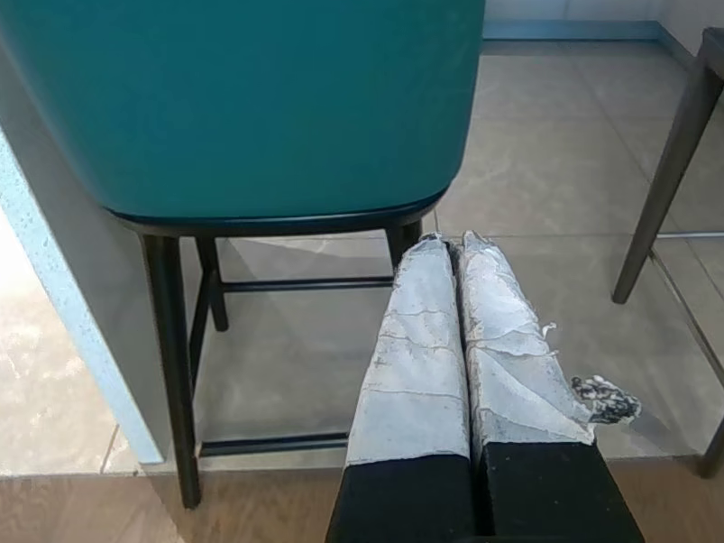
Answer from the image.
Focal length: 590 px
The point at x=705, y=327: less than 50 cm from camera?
No.
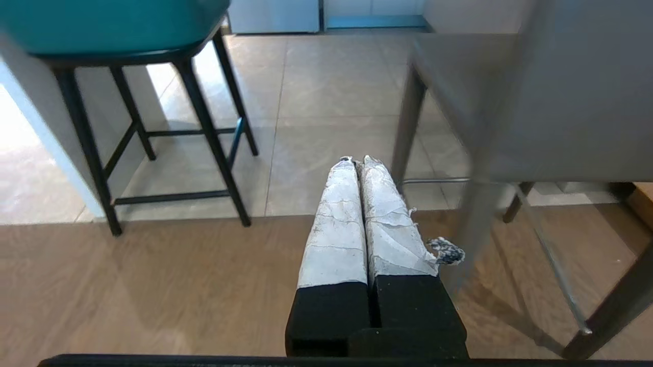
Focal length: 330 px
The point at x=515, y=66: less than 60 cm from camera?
Yes.
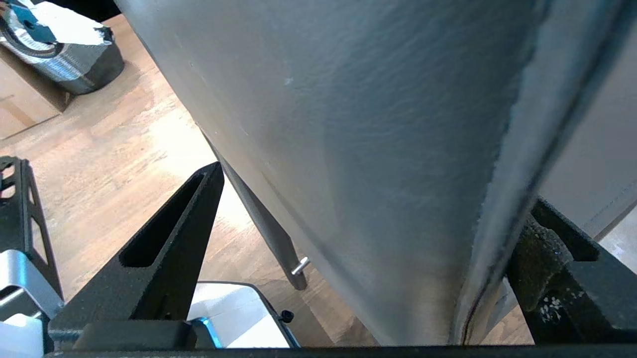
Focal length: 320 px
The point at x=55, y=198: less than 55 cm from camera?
No.
